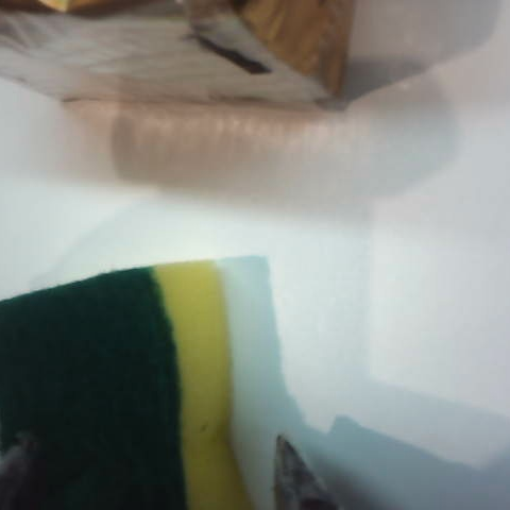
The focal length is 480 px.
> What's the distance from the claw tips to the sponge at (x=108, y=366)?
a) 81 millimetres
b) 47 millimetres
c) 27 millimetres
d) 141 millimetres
c) 27 millimetres
